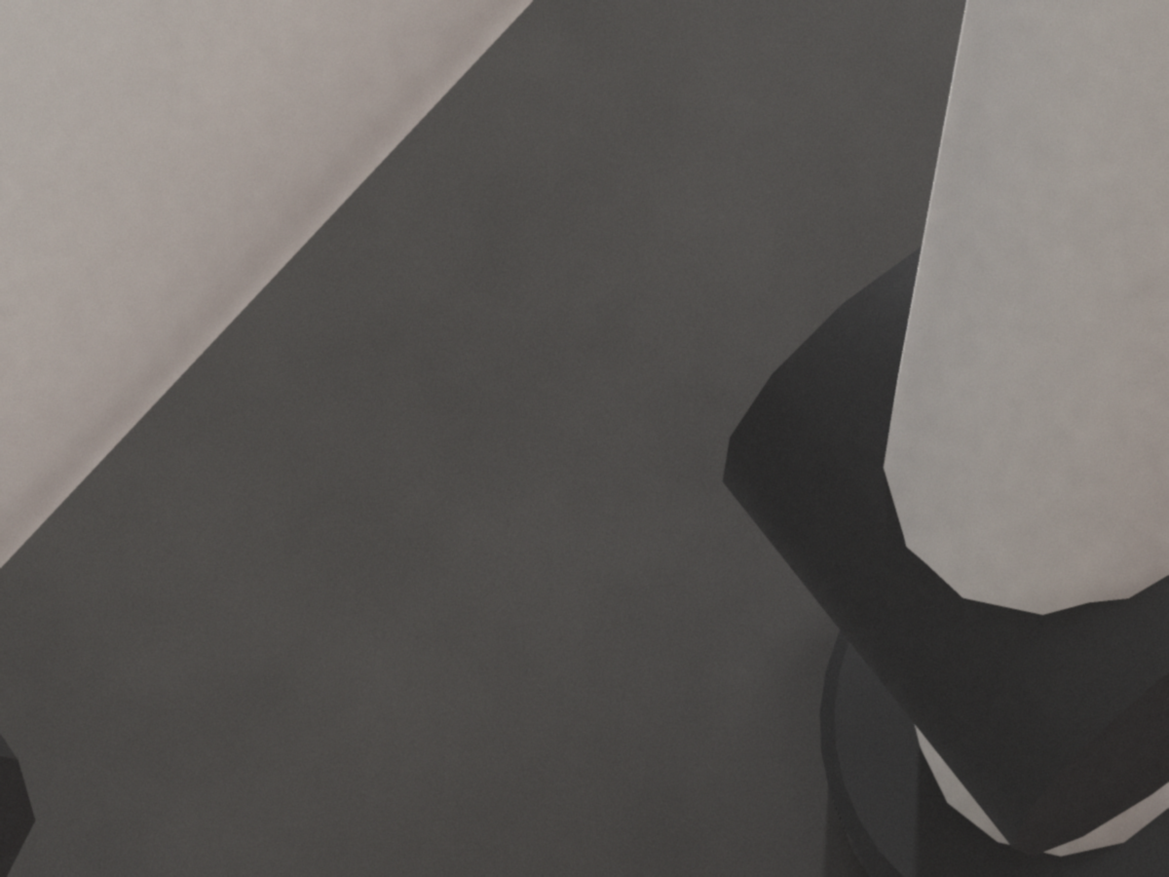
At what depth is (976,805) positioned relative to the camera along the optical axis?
820mm

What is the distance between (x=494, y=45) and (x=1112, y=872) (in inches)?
11.71

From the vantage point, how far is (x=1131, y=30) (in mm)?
483

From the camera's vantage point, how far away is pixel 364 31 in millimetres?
343

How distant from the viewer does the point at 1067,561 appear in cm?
63.8

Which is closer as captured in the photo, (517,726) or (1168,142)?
(1168,142)

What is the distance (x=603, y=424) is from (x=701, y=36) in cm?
11.6

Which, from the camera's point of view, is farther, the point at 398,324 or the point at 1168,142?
the point at 398,324

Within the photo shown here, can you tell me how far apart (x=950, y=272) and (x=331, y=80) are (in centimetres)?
25.2

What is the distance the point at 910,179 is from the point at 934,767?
185mm

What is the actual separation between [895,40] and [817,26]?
0.022 metres

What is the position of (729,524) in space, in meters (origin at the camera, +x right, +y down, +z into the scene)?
(0.038, 0.023, 0.916)

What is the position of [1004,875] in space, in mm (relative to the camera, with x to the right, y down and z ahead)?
(102, 106, 839)

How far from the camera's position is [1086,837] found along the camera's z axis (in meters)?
0.825

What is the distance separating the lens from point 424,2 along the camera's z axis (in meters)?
0.343

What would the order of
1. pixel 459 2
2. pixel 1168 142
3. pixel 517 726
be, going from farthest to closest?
1. pixel 517 726
2. pixel 1168 142
3. pixel 459 2

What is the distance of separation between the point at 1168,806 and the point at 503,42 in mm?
292

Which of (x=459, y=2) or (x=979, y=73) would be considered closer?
(x=459, y=2)

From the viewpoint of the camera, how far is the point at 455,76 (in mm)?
364

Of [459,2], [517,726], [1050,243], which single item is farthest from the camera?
[517,726]

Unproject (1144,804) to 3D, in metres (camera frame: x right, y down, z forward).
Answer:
(0.132, 0.086, 0.816)

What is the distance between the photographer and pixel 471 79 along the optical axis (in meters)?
0.971

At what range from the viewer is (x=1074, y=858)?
2.748ft
